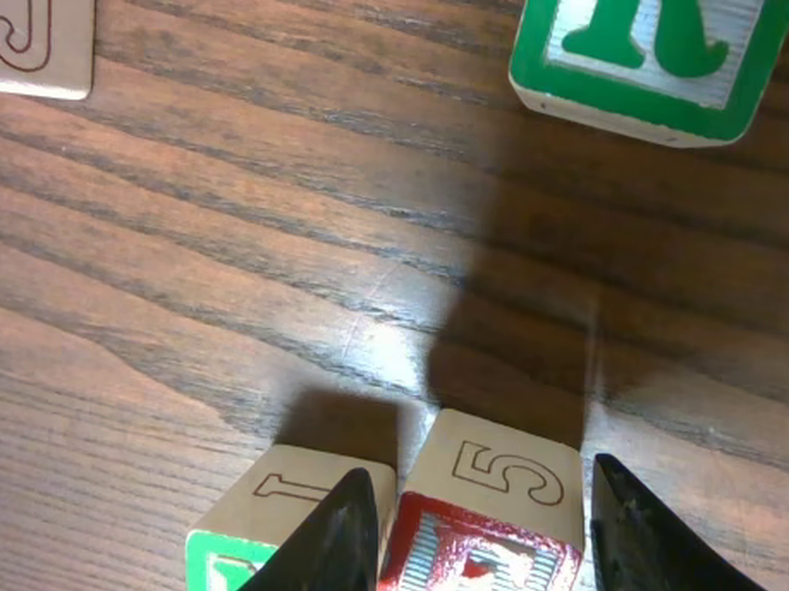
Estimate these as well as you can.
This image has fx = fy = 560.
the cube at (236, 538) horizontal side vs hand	left
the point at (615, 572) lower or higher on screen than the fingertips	lower
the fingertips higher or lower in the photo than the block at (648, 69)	lower
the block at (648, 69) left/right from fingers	2.2 cm to the right
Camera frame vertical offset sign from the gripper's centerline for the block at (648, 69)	up
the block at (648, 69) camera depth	6.6 cm
